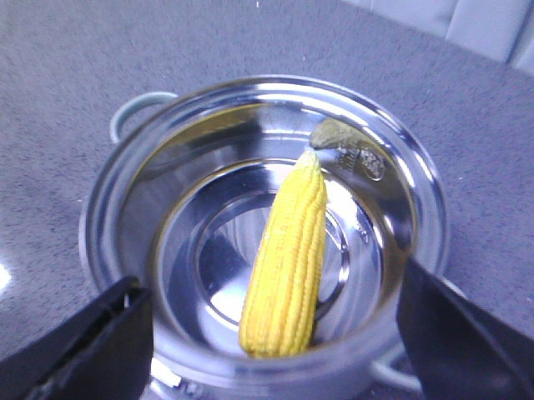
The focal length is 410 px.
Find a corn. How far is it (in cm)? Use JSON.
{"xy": [279, 308], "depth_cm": 24.0}
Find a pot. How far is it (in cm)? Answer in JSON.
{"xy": [177, 210], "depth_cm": 35.5}
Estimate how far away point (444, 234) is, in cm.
24.9
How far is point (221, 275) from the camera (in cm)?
36.0
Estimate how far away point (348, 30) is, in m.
0.585
